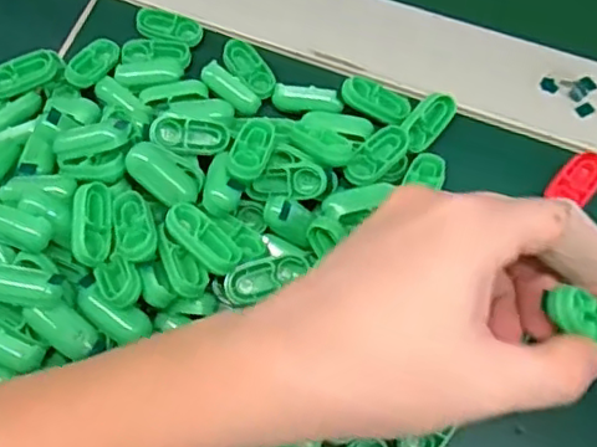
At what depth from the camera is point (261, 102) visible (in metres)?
0.340

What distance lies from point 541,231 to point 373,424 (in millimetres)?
79

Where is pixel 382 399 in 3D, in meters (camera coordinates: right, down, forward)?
(0.024, 0.051, 0.226)

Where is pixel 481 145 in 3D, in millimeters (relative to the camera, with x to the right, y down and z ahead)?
(84, -38, 348)

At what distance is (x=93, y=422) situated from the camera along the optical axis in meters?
0.214

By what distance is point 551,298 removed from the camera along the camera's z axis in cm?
25.3

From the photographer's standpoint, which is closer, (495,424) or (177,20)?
(495,424)

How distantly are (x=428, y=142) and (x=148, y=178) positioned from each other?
133mm

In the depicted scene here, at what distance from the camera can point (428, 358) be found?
22.6cm

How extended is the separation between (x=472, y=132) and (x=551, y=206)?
0.113 metres

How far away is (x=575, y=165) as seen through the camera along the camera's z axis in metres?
0.335

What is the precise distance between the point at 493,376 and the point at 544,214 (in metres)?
0.053

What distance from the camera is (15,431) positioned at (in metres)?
0.214

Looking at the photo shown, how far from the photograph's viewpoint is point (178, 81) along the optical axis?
1.106 ft

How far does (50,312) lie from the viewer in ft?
0.892

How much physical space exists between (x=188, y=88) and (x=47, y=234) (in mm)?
102

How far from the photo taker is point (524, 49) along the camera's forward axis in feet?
1.190

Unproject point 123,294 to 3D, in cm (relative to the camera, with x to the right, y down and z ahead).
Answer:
(-6.7, 2.7, 27.3)

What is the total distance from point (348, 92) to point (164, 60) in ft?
0.298
